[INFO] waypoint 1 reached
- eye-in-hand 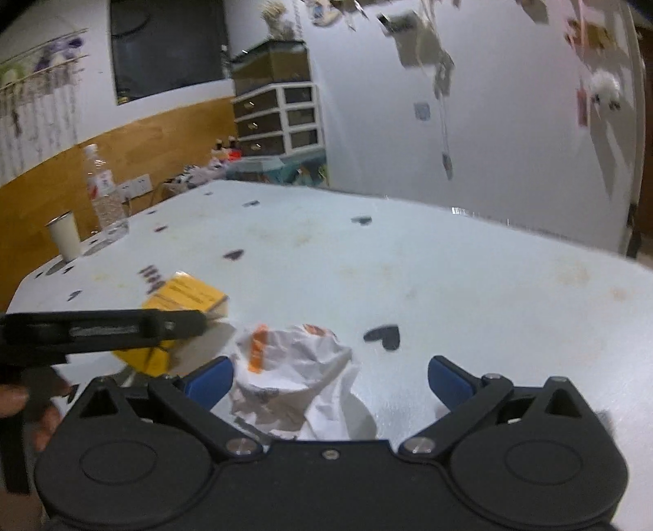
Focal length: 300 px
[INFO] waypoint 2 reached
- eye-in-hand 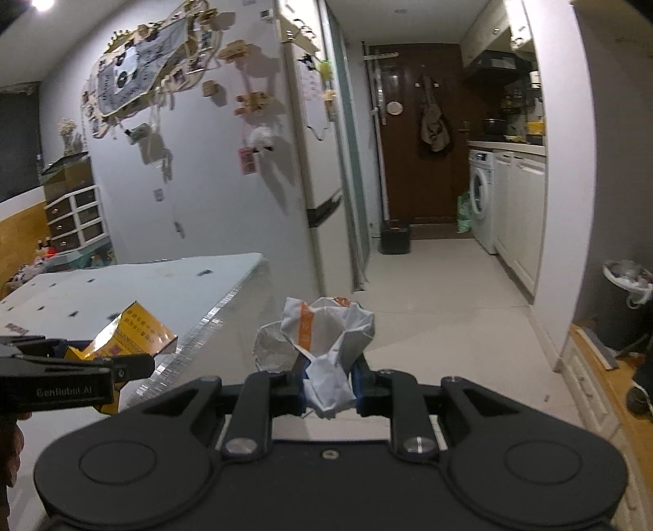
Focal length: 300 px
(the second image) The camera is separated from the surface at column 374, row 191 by 2766 mm.
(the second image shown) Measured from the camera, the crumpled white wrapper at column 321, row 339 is 132 mm away.
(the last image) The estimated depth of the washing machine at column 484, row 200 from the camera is 2198 mm.
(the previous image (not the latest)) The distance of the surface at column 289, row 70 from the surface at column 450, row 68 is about 628 mm.
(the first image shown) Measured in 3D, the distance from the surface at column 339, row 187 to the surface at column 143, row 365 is 1205 mm.
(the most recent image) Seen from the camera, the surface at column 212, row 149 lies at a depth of 1034 mm.
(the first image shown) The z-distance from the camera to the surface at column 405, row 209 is 421 mm.
